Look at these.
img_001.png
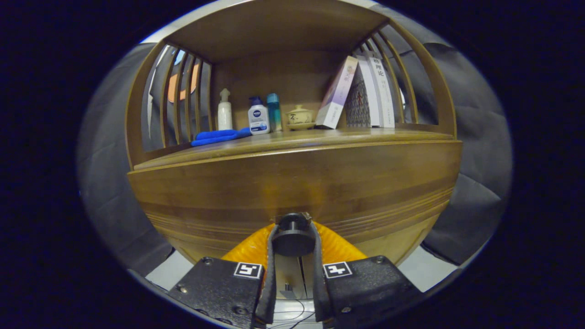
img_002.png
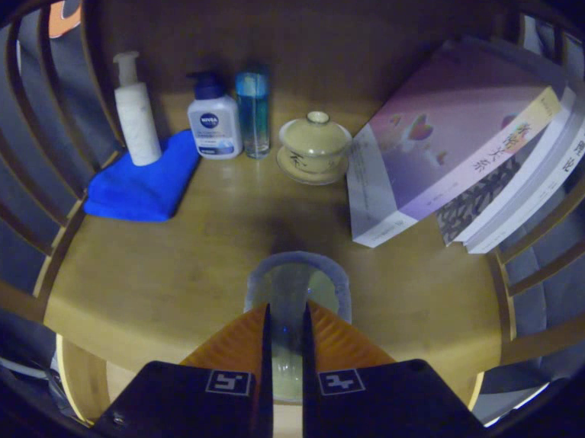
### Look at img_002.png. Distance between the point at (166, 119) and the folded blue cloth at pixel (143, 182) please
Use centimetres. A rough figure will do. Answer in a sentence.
The distance from the point at (166, 119) to the folded blue cloth at pixel (143, 182) is 12 cm.

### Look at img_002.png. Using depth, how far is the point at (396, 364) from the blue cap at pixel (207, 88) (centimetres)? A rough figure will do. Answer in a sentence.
As the crow flies, the point at (396, 364) to the blue cap at pixel (207, 88) is 30 cm.

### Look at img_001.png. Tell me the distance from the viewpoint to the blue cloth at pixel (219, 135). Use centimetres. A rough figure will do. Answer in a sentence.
The blue cloth at pixel (219, 135) is at a depth of 36 cm.

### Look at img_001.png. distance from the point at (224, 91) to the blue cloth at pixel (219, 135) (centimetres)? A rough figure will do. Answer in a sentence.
The 3D distance between the point at (224, 91) and the blue cloth at pixel (219, 135) comes to 23 cm.

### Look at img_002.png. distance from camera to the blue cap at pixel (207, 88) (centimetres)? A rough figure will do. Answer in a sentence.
The picture puts the blue cap at pixel (207, 88) at a depth of 22 cm.

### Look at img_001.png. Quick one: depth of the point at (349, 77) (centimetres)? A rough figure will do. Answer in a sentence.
From the lens, the point at (349, 77) is about 29 cm away.

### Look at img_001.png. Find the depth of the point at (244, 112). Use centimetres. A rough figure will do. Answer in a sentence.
The depth at the point at (244, 112) is 48 cm.

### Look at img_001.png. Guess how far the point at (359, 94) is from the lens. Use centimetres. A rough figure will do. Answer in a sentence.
Measured from the camera, the point at (359, 94) is 33 cm away.

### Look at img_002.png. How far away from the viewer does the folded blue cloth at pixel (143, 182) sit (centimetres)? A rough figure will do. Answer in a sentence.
The depth at the folded blue cloth at pixel (143, 182) is 26 cm.

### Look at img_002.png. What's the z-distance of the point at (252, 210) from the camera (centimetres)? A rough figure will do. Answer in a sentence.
The distance from the camera to the point at (252, 210) comes out to 26 cm.

